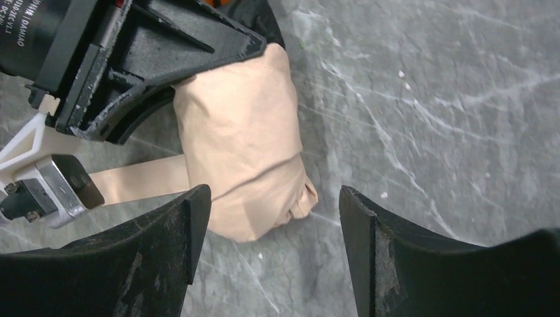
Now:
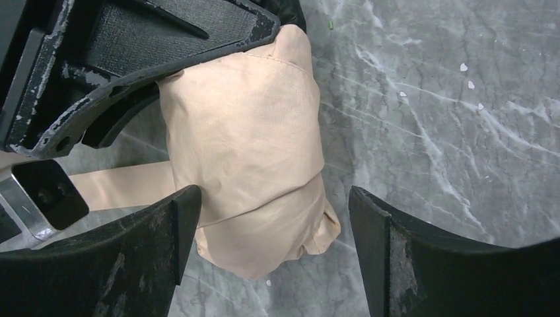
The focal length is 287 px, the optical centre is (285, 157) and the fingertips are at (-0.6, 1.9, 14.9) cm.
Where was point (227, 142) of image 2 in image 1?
[231, 127]
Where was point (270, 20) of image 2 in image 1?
[259, 40]
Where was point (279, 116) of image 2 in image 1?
[269, 108]
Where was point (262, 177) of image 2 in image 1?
[258, 153]
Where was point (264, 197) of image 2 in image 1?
[260, 168]
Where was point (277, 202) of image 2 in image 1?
[270, 173]
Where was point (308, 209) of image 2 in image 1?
[294, 180]
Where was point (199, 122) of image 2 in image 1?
[209, 113]
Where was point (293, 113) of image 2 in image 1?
[279, 106]
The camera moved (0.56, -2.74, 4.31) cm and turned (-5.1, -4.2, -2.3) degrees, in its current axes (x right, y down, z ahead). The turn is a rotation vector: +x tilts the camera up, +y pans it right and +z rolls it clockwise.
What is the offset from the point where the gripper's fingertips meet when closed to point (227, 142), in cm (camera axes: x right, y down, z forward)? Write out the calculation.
Same point in image 1: (231, 127)
Lens distortion: small
With the camera's turn undone = (231, 127) rotated by (5.1, 4.2, 2.3) degrees = (254, 100)
Disparity in y = 100 - 142 = -42 px
Pixels from centre = 100 - 157 = -57 px
Depth = (focal length * move down - pixels from centre * move ahead) / disparity = (287 * (-2.74) - (-57) * 4.31) / (-42) = (-786.38 - (-245.67)) / (-42) = -540.71 / (-42) = 12.9 cm
Right of the camera = (x - centre x) * depth / focal length = (227 - 285) * 12.9 / 287 = -2.6 cm
Down from the camera = (y - centre y) * depth / focal length = (142 - 157) * 12.9 / 287 = -0.7 cm
From the fingertips = (right, down, depth) - fingertips = (-2.6, -0.7, 12.9) - (-0.6, 1.9, 14.9) = (-2.0, -2.6, -2.0) cm
If I closed now, would that point be between the fingertips? no
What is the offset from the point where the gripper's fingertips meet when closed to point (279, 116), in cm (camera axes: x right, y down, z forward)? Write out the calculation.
Same point in image 1: (269, 108)
Lens distortion: small
With the camera's turn undone = (269, 108) rotated by (5.1, 4.2, 2.3) degrees = (292, 81)
Disparity in y = 81 - 116 = -35 px
Pixels from centre = 81 - 157 = -76 px
Depth = (focal length * move down - pixels from centre * move ahead) / disparity = (287 * (-2.74) - (-76) * 4.31) / (-35) = (-786.38 - (-327.56)) / (-35) = -458.82 / (-35) = 13.1 cm
Right of the camera = (x - centre x) * depth / focal length = (279 - 285) * 13.1 / 287 = -0.3 cm
Down from the camera = (y - centre y) * depth / focal length = (116 - 157) * 13.1 / 287 = -1.9 cm
From the fingertips = (right, down, depth) - fingertips = (-0.3, -1.9, 13.1) - (-0.6, 1.9, 14.9) = (0.3, -3.8, -1.8) cm
If I closed now, would that point be between the fingertips? no
